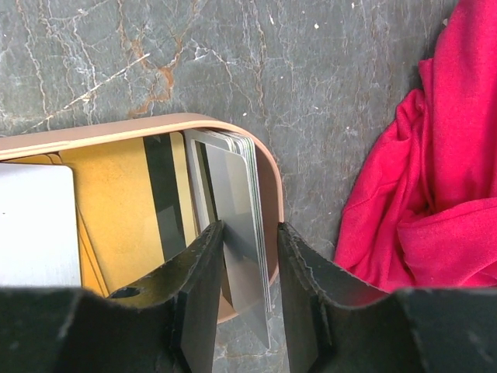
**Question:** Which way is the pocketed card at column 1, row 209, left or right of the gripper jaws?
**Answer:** Left for the pocketed card at column 1, row 209.

